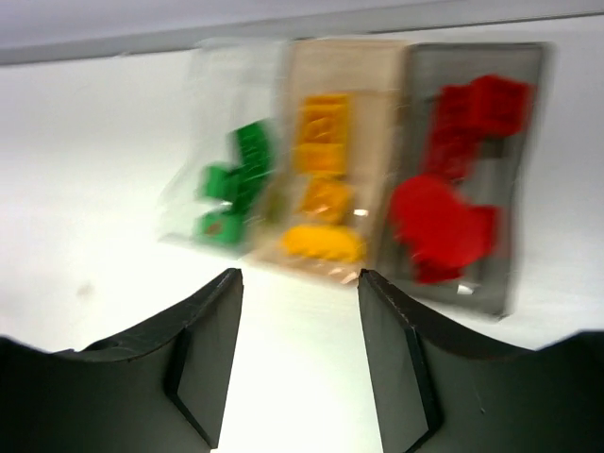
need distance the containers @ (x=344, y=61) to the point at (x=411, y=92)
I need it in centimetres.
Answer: 5.8 centimetres
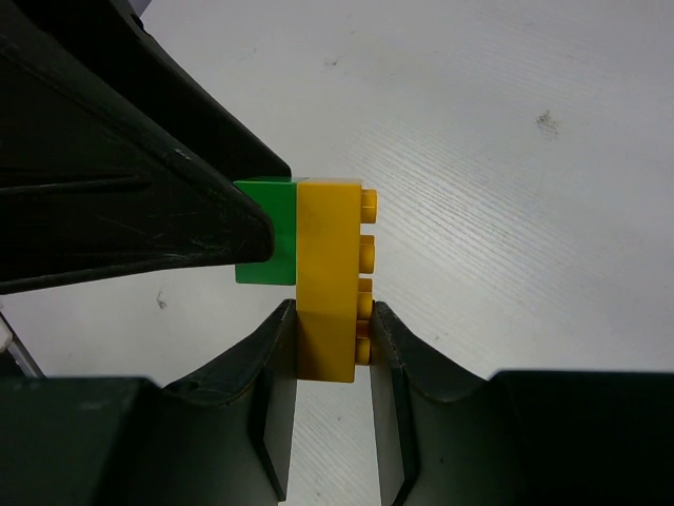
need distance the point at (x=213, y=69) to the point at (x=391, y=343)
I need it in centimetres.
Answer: 42.2 centimetres
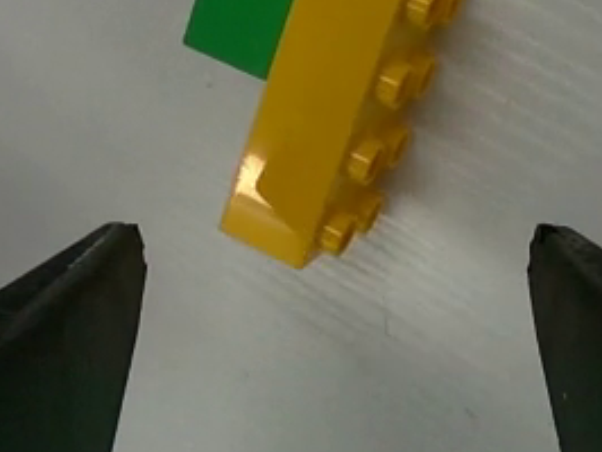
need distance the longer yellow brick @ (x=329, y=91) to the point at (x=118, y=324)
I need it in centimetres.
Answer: 5.5 centimetres
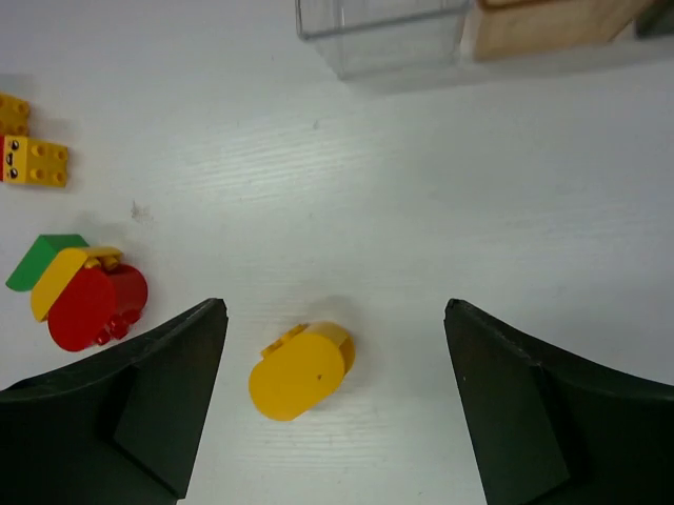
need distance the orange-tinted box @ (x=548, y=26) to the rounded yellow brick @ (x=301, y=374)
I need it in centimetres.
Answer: 21.6 centimetres
